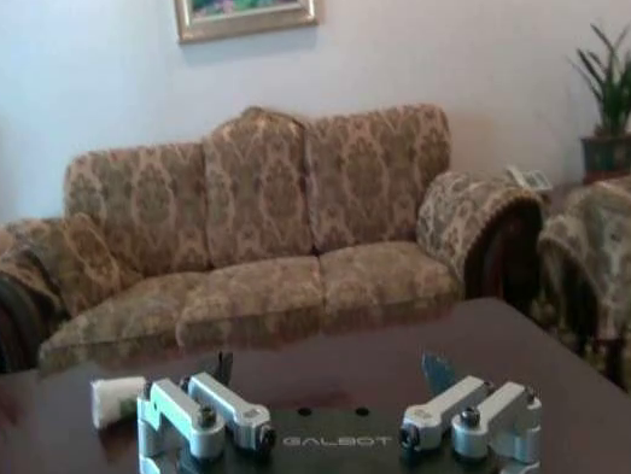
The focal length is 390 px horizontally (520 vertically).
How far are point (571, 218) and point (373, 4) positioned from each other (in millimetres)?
1398

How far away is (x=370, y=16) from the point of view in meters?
2.177

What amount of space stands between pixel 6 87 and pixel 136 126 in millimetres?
740

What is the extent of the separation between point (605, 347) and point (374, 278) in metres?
0.719

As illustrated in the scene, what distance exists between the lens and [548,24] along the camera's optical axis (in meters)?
2.222

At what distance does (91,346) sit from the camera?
4.516 feet

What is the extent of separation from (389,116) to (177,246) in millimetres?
1167

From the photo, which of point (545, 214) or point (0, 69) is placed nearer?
point (545, 214)

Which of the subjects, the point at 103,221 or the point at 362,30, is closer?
the point at 103,221

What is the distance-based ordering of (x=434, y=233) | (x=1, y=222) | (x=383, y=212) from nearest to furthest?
(x=434, y=233) → (x=383, y=212) → (x=1, y=222)

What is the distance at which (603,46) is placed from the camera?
225.2 centimetres

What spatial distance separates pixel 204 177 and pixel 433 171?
3.800ft

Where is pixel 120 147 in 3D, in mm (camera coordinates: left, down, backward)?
(1020, -350, -1998)

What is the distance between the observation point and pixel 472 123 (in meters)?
2.279

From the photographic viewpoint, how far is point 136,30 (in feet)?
6.973

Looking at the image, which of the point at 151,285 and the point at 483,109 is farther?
the point at 483,109

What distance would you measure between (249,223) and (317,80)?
755mm

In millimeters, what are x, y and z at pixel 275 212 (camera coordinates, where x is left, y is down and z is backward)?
(201, -92, -1959)

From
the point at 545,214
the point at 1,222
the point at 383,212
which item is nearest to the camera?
the point at 545,214

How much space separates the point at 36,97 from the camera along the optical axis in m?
2.143

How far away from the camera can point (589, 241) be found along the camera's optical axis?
1201mm

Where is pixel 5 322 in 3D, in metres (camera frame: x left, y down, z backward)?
(1.149, 0.238, -1.401)

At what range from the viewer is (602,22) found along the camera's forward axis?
2.230 m
